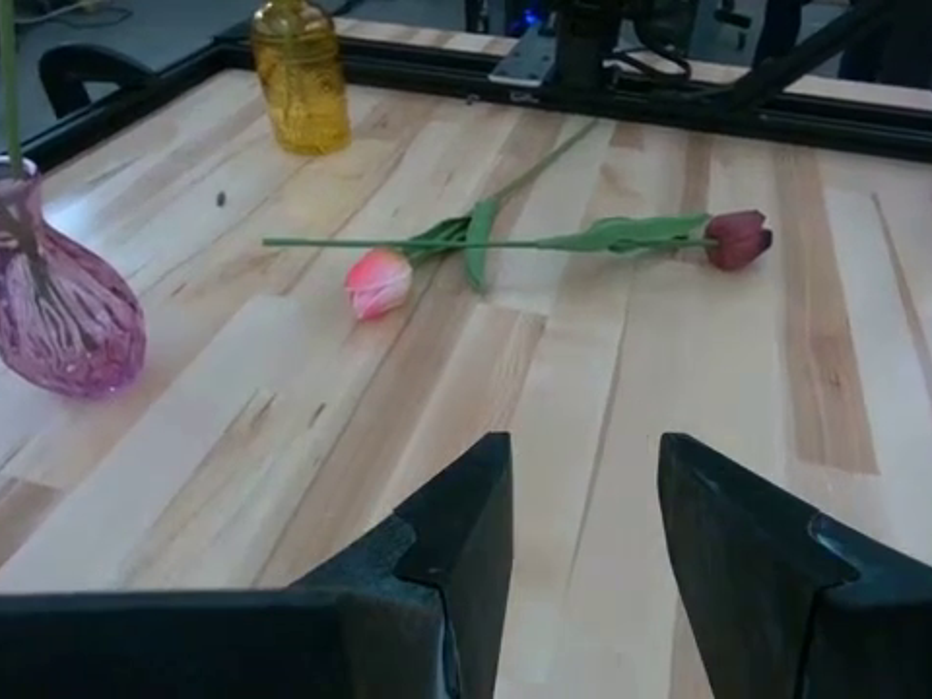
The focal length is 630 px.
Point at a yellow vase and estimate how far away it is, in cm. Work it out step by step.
Position in the image: (299, 78)
Opposite edges: (260, 83), (340, 70)
Size in pixels = √((340 - 260)² + (83 - 70)²) = 81 px
True size ≈ 6.2 cm
Depth = focal length · true size / size in pixels = 630 · 6.2 / 81 = 48.2 cm
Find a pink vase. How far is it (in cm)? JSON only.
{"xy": [45, 292], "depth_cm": 27.1}
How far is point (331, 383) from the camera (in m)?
0.328
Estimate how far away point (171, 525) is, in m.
0.264
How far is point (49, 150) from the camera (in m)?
0.477
